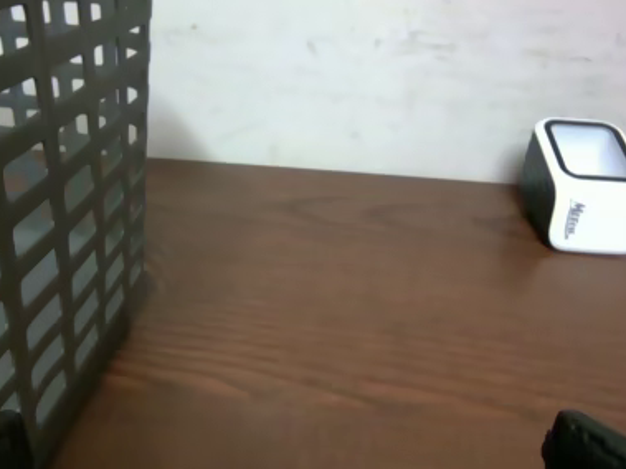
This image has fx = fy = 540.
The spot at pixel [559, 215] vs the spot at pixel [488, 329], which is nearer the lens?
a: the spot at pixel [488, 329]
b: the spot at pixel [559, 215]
a: the spot at pixel [488, 329]
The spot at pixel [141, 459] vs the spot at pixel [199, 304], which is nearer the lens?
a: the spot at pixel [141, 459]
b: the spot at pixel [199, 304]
a: the spot at pixel [141, 459]
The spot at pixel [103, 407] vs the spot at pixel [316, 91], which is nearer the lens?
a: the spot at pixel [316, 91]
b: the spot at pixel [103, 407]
b: the spot at pixel [103, 407]
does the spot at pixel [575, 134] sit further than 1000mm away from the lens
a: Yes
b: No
b: No
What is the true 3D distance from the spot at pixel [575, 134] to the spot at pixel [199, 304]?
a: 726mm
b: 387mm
b: 387mm
